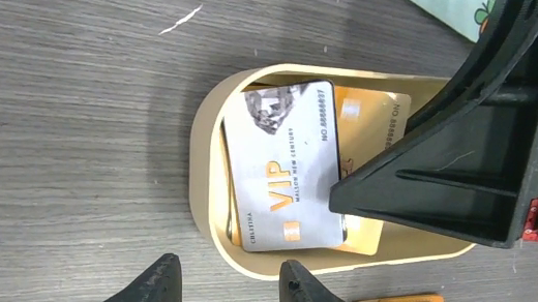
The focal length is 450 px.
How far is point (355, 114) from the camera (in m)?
0.215
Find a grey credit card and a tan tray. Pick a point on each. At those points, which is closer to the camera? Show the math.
Grey credit card: pixel (279, 118), depth ≈ 21.3 cm
Tan tray: pixel (408, 244), depth ≈ 26.9 cm
Depths: 21.3 < 26.9
Closer to the camera: grey credit card
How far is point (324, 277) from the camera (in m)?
0.286
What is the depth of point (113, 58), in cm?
20.8
